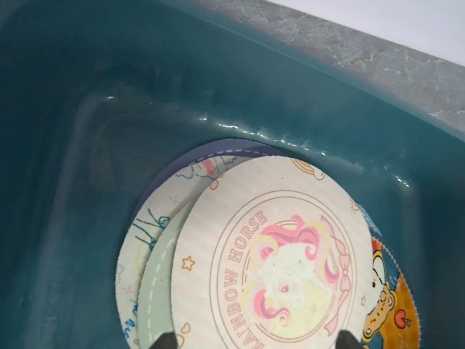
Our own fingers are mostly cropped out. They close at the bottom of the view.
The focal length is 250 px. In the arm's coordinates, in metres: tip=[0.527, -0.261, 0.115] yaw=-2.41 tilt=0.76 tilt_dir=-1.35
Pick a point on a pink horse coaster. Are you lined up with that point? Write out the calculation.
Pink horse coaster: pixel (277, 275)
Going straight down, the gripper lands at: (203, 310)
Error right in the image ≈ 0.052 m
Error up in the image ≈ 0.019 m
Image right, in the arm's axes = (cos(yaw), sin(yaw)) = (cos(-2.41), sin(-2.41)) = (-0.744, -0.668)
Image up, in the arm's axes = (-sin(yaw), cos(yaw)) = (0.668, -0.744)
Move = error right × image right + error up × image up = 0.052 × (-0.744, -0.668) + 0.019 × (0.668, -0.744) = (-0.026, -0.049) m
New position = tip + move = (0.527, -0.261) + (-0.026, -0.049) = (0.501, -0.310) m
Length of the move = √((-0.026)² + (-0.049)²) = 0.055 m
Lined up (within 0.02 m)? 0.055 ≥ 0.02, so no
